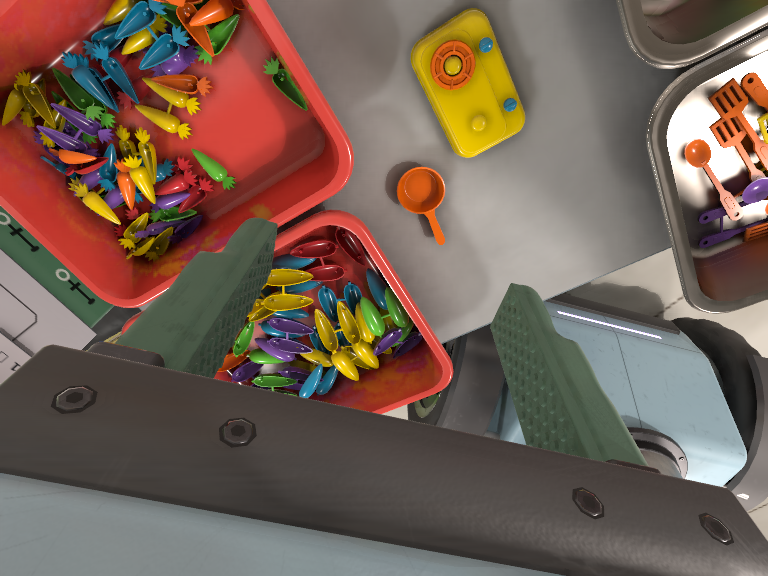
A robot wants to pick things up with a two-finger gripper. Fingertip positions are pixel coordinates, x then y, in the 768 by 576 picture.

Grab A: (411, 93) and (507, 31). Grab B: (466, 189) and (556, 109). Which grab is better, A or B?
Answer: A

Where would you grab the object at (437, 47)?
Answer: [[421, 116], [519, 58]]

